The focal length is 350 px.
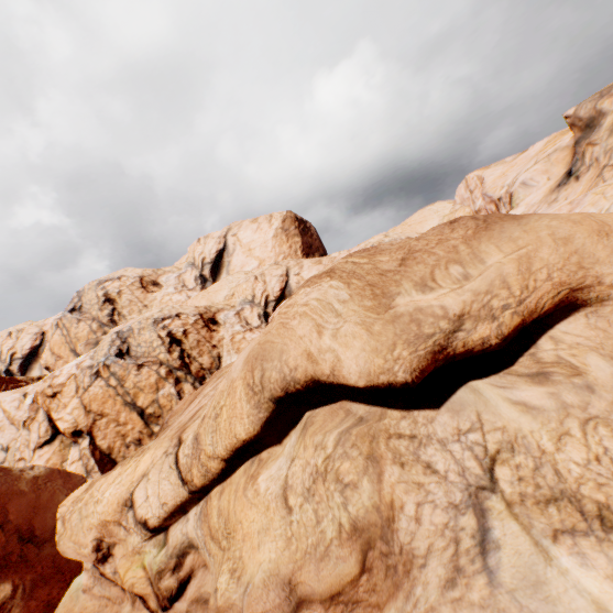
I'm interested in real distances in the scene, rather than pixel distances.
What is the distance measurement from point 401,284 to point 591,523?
5.44 meters

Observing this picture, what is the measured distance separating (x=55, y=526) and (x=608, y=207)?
3050cm

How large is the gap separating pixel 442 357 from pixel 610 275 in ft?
11.8

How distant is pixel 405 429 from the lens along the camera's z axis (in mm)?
7769

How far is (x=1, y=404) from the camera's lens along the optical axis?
49900 mm

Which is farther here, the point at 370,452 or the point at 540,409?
the point at 370,452

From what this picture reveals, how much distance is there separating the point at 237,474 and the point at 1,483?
1578 centimetres

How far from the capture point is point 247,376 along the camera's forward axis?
9015 millimetres

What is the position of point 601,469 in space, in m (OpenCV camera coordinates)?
(4.80, 2.65, 5.44)

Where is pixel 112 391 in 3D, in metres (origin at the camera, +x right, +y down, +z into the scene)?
(-20.64, 9.13, 38.21)

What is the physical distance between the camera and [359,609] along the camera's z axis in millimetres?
6429

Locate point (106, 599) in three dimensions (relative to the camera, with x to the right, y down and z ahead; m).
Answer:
(-6.82, 10.02, 11.95)

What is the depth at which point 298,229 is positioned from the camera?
7831cm

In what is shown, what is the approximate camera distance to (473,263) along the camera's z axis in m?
7.65

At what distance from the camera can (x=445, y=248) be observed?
851 centimetres

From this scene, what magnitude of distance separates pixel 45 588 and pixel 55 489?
4468 mm

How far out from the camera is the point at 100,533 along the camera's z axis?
1157 cm

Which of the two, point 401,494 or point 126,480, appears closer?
point 401,494

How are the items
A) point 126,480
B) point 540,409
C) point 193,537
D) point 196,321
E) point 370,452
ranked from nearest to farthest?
point 540,409, point 370,452, point 193,537, point 126,480, point 196,321

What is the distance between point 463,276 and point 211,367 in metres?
38.3

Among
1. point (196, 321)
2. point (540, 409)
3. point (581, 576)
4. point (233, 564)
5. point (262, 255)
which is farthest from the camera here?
point (262, 255)

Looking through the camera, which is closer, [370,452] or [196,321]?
[370,452]

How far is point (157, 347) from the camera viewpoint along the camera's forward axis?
39809 millimetres
